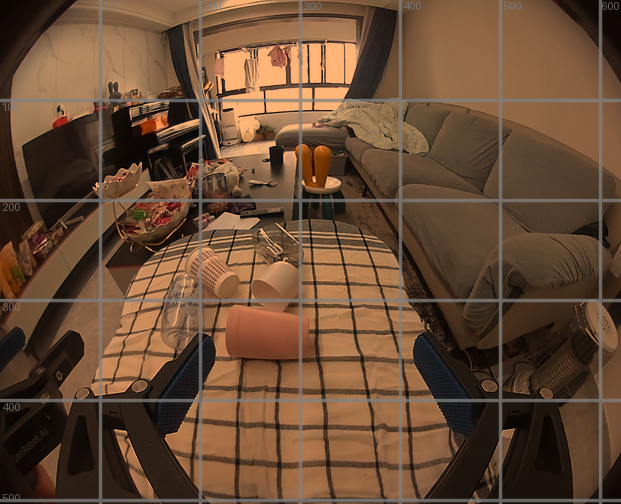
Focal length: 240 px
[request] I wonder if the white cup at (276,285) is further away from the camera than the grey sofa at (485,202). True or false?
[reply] false
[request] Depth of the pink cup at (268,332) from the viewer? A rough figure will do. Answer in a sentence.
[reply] The camera depth at the pink cup at (268,332) is 29 centimeters.
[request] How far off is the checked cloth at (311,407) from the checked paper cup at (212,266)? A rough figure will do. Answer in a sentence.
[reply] The estimated distance from the checked cloth at (311,407) to the checked paper cup at (212,266) is 28 centimeters.
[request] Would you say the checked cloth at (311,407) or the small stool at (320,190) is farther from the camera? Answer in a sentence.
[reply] Of the two, the checked cloth at (311,407) and the small stool at (320,190), the farther is the small stool.
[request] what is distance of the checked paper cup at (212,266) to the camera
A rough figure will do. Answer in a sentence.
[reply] In camera coordinates, the checked paper cup at (212,266) has a depth of 39 centimeters.
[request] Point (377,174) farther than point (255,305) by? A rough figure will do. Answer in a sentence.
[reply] With point (255,305) set to zero depth, point (377,174) sits at 92 centimeters.
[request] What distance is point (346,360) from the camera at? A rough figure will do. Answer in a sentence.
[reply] Seen from the camera, point (346,360) lies at a depth of 32 centimeters.
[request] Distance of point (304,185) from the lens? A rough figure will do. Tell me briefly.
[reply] The depth of point (304,185) is 142 centimeters.
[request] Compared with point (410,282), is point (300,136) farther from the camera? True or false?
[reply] true
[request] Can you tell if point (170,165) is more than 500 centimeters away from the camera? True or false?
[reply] false
